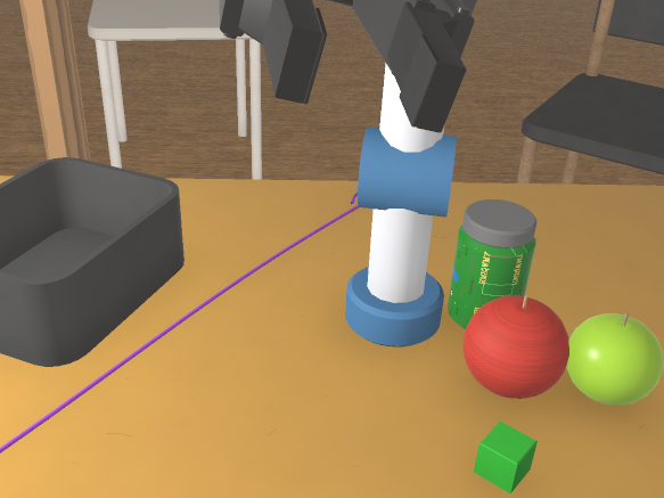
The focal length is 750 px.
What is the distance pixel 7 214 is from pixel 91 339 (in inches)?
6.51

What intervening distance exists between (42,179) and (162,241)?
144 millimetres

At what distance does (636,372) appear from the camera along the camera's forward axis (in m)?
0.530

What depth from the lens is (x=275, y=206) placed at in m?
0.819

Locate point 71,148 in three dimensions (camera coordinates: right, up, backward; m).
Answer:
(-0.651, 0.250, -1.908)

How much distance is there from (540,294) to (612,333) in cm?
15.3

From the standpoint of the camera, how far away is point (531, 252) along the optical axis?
1.972ft

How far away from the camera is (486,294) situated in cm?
61.0

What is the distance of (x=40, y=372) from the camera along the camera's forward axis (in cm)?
57.9

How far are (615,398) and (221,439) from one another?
0.285m

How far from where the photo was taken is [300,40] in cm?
20.7

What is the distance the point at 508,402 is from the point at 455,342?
7.8 cm

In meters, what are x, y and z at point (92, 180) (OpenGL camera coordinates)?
(-0.227, 0.065, -0.724)

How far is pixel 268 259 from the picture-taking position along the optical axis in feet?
2.367

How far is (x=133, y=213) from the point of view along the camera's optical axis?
28.51 inches

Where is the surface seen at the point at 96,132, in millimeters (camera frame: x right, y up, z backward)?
(-762, 376, -2466)

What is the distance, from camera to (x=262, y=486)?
492 millimetres

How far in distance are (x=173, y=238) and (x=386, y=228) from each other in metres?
0.210
